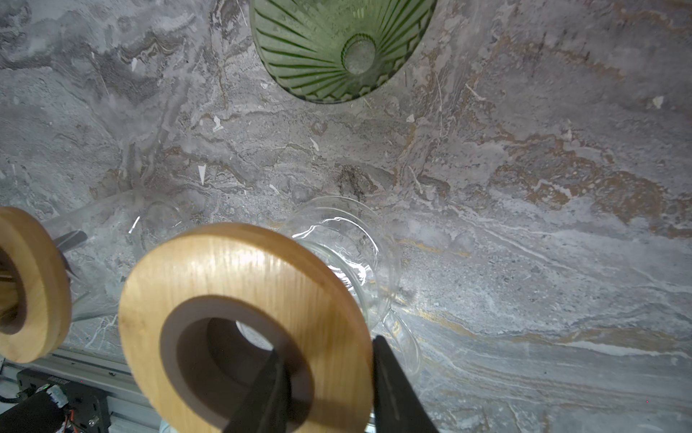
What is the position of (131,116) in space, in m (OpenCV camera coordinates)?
(-0.217, -0.099, 0.265)

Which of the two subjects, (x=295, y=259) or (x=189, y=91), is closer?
(x=295, y=259)

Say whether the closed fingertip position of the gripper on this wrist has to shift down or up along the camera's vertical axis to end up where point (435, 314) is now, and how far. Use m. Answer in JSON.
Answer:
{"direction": "down", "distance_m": 0.030}

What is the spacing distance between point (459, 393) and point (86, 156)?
0.465 m

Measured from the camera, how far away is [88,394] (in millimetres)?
340

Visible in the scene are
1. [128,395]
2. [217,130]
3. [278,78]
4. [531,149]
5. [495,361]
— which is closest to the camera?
[278,78]

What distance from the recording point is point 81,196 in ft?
1.006

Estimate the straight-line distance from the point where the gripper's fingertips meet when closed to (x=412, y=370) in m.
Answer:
0.161

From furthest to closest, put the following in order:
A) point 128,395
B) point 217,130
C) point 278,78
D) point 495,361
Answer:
point 128,395 > point 217,130 > point 495,361 > point 278,78

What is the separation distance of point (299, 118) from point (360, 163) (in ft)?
0.214

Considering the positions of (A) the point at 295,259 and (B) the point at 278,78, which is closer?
(A) the point at 295,259

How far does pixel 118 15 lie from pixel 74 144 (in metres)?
0.155

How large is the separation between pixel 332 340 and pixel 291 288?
2.0 centimetres

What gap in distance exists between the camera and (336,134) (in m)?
0.204

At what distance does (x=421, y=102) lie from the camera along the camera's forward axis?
18.3 centimetres

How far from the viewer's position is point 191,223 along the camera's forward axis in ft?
0.857

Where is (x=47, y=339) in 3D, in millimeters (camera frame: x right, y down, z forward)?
(-180, 76, 154)

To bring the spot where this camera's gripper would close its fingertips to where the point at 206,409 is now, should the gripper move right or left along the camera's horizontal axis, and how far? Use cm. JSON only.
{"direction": "left", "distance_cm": 4.7}

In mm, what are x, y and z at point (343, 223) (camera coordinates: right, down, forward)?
(12, 9, 213)

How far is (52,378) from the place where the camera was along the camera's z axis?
1.214ft

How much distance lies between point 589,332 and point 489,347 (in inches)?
2.55

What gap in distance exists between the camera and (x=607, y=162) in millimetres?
157

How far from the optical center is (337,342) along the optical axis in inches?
2.86

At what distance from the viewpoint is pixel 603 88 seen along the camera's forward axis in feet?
0.501

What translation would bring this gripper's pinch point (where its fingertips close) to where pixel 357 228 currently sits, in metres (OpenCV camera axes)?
(0.025, -0.037, 0.116)

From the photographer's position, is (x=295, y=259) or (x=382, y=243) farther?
(x=382, y=243)

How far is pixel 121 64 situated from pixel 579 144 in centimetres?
41.6
